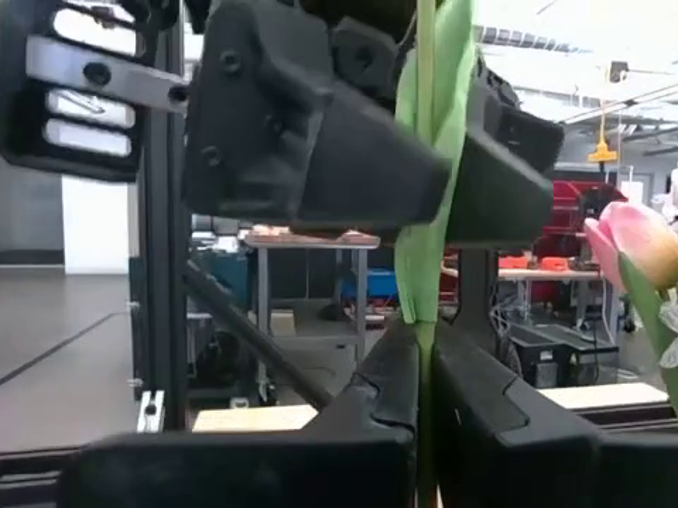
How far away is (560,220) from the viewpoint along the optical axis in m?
4.07

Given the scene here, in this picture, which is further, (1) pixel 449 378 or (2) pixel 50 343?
(2) pixel 50 343

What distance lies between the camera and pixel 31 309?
4.32m

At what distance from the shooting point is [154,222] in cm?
44.7

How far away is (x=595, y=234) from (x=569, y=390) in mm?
603

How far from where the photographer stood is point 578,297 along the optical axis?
12.593ft

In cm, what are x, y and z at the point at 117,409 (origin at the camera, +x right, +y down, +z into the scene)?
(-113.5, 80.8, 243.4)

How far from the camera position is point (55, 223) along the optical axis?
443.7 cm

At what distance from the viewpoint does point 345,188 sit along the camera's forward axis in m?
0.10

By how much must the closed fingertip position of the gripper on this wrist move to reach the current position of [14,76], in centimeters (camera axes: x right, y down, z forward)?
(-9.9, -6.3, 1.1)

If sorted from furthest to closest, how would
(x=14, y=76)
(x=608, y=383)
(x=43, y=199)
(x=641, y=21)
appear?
(x=43, y=199) → (x=641, y=21) → (x=608, y=383) → (x=14, y=76)

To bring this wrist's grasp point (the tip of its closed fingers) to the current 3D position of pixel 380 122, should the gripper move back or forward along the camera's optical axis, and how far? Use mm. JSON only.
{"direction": "back", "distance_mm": 19}

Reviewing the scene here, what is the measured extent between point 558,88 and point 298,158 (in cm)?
488.0

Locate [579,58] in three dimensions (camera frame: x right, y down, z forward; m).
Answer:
(2.280, -1.851, 4.127)

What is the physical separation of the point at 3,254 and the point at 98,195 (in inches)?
39.27

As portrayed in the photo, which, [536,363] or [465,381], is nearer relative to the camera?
[465,381]

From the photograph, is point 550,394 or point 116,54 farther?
point 550,394

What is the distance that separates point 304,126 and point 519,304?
4.07 m

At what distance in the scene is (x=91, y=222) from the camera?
4.47m

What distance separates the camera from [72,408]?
8.060 ft

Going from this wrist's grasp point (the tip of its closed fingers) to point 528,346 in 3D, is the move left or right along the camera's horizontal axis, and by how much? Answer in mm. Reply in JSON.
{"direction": "right", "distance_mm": 882}

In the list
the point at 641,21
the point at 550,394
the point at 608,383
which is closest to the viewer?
the point at 550,394

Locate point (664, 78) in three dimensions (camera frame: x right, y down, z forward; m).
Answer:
(3.082, -1.666, 4.054)

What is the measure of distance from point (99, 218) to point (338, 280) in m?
2.68

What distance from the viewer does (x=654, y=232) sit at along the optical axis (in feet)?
0.63

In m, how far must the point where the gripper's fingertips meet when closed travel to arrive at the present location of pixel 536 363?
2.24

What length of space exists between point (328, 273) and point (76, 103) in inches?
114.13
